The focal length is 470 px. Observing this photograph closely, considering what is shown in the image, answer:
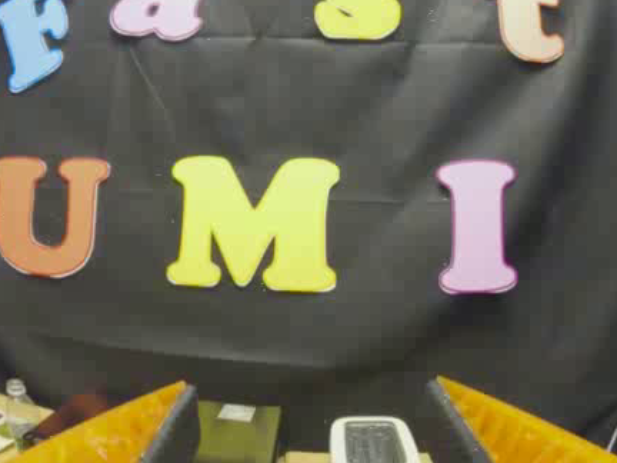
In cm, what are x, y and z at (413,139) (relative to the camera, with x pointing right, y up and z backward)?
(21.5, 21.1, -90.7)

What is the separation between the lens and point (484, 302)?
0.88 metres

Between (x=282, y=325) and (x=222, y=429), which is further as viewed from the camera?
(x=282, y=325)

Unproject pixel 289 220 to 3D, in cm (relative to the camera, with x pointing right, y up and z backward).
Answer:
(-3.8, 2.4, -92.1)

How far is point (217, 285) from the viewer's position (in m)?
0.93

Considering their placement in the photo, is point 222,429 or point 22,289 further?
point 22,289

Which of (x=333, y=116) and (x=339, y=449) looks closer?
(x=339, y=449)

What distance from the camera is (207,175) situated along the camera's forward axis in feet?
3.06

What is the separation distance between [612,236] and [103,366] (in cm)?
117.6

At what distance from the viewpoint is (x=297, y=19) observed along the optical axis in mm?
920

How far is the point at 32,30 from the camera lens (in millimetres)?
898

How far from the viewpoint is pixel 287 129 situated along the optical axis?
0.93m

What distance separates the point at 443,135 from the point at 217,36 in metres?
0.55

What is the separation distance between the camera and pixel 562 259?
874mm

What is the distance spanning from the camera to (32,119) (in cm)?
94.1

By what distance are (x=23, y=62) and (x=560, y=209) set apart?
131.1 centimetres

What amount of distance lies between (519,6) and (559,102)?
296 mm

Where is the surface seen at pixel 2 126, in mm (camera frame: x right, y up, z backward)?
(-762, 288, -935)

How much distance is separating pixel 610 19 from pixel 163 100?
114.6cm

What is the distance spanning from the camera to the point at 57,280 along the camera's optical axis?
3.060 ft

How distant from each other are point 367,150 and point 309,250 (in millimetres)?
258
